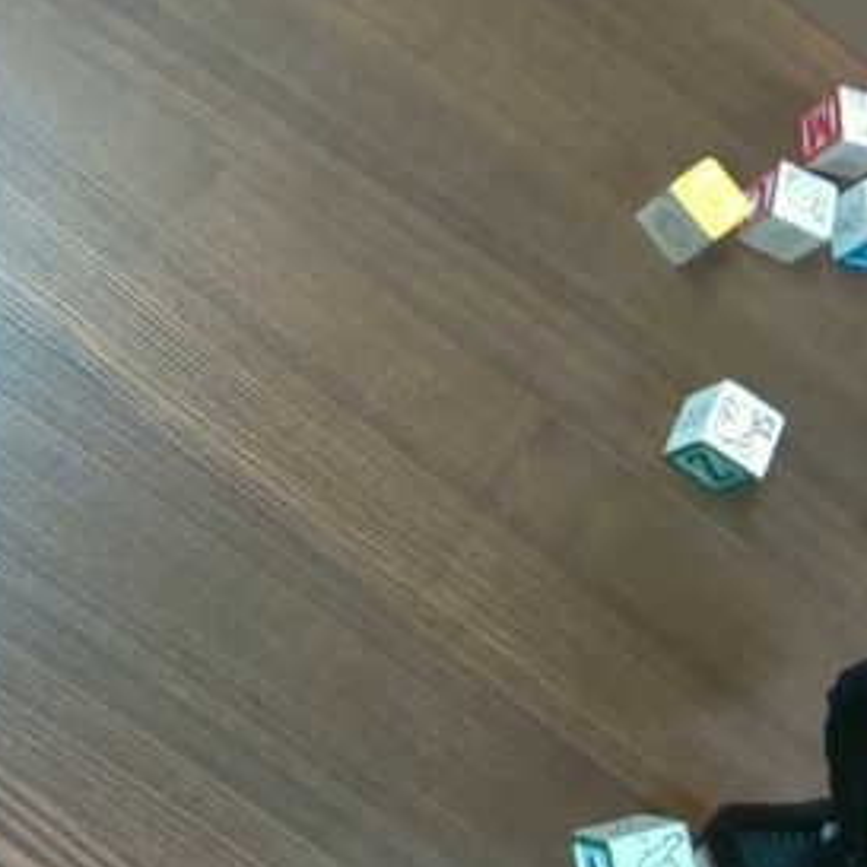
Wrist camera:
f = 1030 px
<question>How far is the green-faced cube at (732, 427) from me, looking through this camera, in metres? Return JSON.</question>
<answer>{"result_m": 0.405}</answer>
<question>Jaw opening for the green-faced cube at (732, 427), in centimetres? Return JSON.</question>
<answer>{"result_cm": 3.9}</answer>
